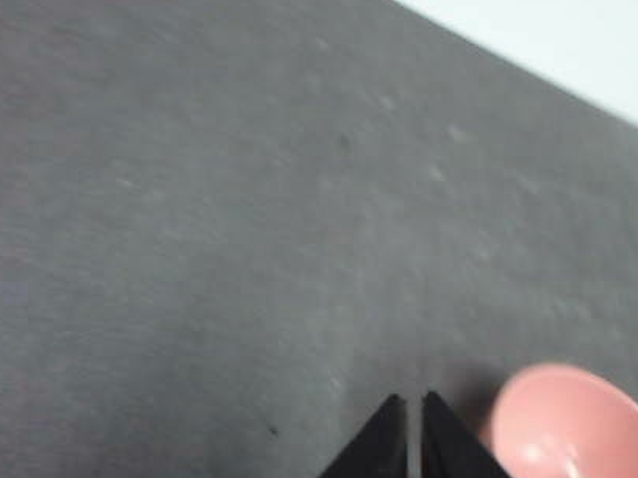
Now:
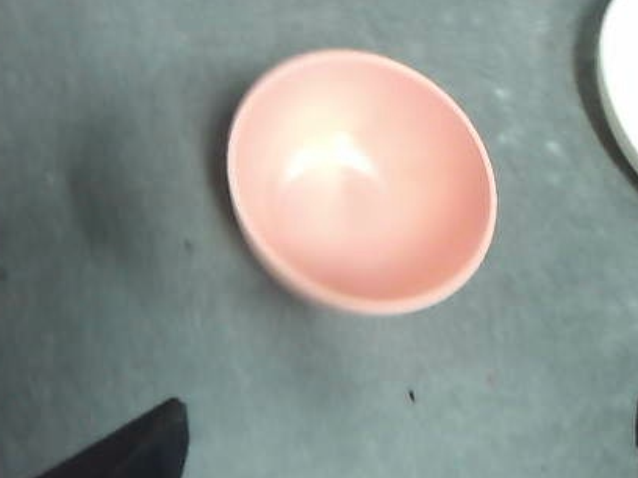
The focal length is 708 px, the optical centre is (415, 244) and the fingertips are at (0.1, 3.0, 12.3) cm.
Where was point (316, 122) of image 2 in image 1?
[557, 426]
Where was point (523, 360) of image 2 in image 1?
out of view
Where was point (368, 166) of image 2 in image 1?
out of view
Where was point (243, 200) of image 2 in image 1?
[503, 452]
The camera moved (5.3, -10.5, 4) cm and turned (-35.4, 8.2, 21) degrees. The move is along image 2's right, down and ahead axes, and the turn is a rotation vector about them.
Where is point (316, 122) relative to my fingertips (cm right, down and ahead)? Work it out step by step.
Match in image 1: (557, 426)
Lens distortion: small
With the camera's turn undone = (557, 426) rotated by (35.4, -8.2, -21) degrees = (431, -65)
Shift in y = -65 - 122 = -187 px
Pixels from centre = -65 - 244 = -309 px
Depth = (focal length · move down - pixels from centre · move ahead) / shift = (708 · (-10.5) - (-309) · 4) / (-187) = (-7434 - (-1236)) / (-187) = -6198 / (-187) = 33.1 cm
Right of the camera = (x - centre x) · depth / focal length = (316 - 415) · 33.1 / 708 = -4.6 cm
Down from the camera = (y - centre y) · depth / focal length = (122 - 244) · 33.1 / 708 = -5.7 cm
From the fingertips = (right, down, depth) - fingertips = (-4.6, -5.7, 33.1) - (0.1, 3.0, 12.3) = (-4.7, -8.7, 20.8) cm
Would the fingertips close on that exact spot? no
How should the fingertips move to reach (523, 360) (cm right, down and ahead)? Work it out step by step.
Match in image 1: out of view, so can't triangulate
Estimated depth ≈ 36.9 cm
Right of the camera = (x - centre x) · depth / focal length = (523 - 415) · 36.9 / 708 = 5.6 cm
Down from the camera = (y - centre y) · depth / focal length = (360 - 244) · 36.9 / 708 = 6.0 cm
From the fingertips = (right, down, depth) - fingertips = (5.6, 6.0, 36.9) - (0.1, 3.0, 12.3) = (5.5, 3.0, 24.6) cm
Would the fingertips close on that exact spot? no
